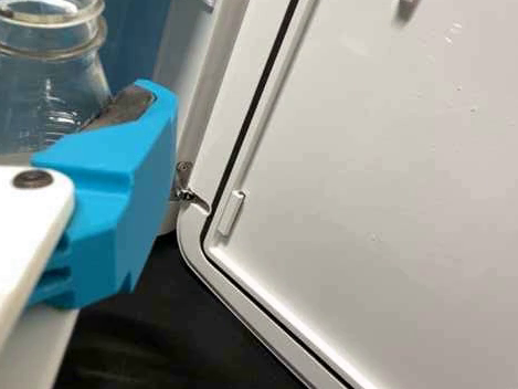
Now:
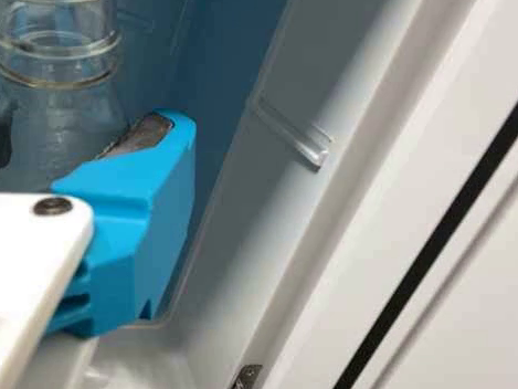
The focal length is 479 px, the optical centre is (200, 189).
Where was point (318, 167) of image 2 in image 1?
[212, 8]
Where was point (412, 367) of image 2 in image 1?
[272, 132]
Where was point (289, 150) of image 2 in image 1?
[198, 2]
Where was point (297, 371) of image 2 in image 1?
[210, 156]
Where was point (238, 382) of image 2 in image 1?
[176, 174]
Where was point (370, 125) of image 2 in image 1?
out of view
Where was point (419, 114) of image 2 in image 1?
out of view
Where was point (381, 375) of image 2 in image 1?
[256, 142]
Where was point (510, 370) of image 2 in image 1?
[320, 115]
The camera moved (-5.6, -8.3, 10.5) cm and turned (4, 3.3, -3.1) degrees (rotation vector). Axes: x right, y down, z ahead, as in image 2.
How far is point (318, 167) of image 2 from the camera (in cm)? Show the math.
Same point in image 1: (212, 8)
Lens distortion: small
Corrected for the turn = (212, 8) rotated by (-4, -3.3, 3.1) degrees = (193, 45)
Disparity in x = 193 - 318 = -125 px
Pixels from centre = 193 - 200 = -7 px
Depth = (focal length * move right - pixels from centre * move ahead) / disparity = (479 * (-5.6) - (-7) * 10.5) / (-125) = (-2682.4 - (-73.5)) / (-125) = -2608.9 / (-125) = 20.9 cm
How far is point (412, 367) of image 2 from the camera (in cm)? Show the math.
Same point in image 1: (272, 132)
Lens distortion: small
Corrected for the turn = (272, 132) rotated by (-4, -3.3, 3.1) degrees = (246, 169)
Disparity in y = 169 - 367 = -198 px
Pixels from centre = 169 - 189 = -20 px
Depth = (focal length * move down - pixels from centre * move ahead) / disparity = (479 * (-8.3) - (-20) * 10.5) / (-198) = (-3975.7 - (-210)) / (-198) = -3765.7 / (-198) = 19.0 cm
